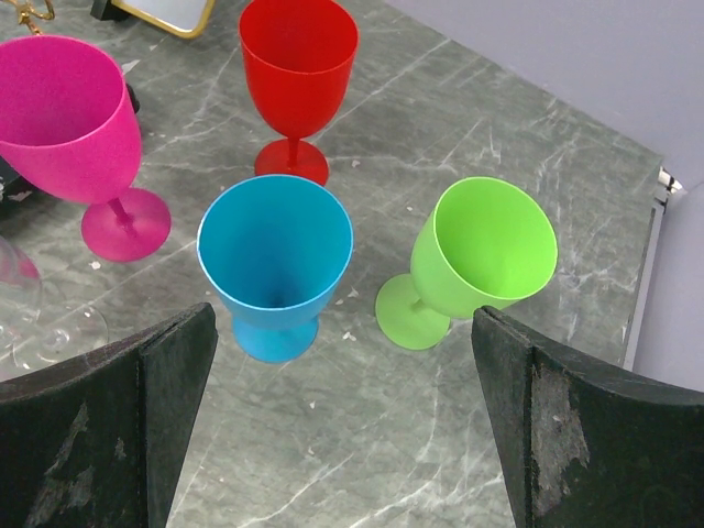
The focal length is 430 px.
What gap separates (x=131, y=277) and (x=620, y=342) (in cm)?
48.2

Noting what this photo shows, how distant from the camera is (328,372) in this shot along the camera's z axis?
0.377 metres

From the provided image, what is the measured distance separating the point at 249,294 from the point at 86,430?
0.247m

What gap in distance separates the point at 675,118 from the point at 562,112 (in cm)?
12.8

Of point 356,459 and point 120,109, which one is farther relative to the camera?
point 356,459

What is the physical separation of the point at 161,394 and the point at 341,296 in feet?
0.989

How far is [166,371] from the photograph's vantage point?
0.109m

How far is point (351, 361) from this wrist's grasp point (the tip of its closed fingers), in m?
0.246

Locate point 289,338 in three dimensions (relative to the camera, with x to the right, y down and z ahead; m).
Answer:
(-0.061, 0.067, 0.373)

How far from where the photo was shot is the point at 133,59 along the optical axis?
460 mm

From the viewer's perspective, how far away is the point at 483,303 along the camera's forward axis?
0.856 feet

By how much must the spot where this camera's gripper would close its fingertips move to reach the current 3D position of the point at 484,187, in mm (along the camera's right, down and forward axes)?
(85, -65, 137)

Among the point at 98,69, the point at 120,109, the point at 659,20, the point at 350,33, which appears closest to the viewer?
the point at 120,109

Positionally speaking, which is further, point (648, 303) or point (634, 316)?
point (648, 303)

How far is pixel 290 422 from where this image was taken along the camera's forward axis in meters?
0.355

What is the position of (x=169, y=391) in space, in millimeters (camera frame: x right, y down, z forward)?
(-49, 34, 111)

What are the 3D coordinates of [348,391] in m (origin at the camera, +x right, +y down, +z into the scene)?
(-0.011, 0.112, 0.374)

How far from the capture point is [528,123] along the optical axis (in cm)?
54.3

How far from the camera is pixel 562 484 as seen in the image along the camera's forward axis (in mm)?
86

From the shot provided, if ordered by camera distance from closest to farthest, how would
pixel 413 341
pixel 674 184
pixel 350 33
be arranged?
1. pixel 350 33
2. pixel 413 341
3. pixel 674 184

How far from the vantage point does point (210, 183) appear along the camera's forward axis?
423 millimetres

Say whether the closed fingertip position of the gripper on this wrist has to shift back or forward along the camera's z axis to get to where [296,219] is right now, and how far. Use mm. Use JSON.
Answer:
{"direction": "forward", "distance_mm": 133}

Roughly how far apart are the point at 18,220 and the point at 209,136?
18.4cm

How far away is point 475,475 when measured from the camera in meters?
0.368

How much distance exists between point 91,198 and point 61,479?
10.39 inches

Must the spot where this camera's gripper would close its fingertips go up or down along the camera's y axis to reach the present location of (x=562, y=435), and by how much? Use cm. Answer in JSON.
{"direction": "down", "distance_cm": 1.8}

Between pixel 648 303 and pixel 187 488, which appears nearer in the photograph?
pixel 187 488
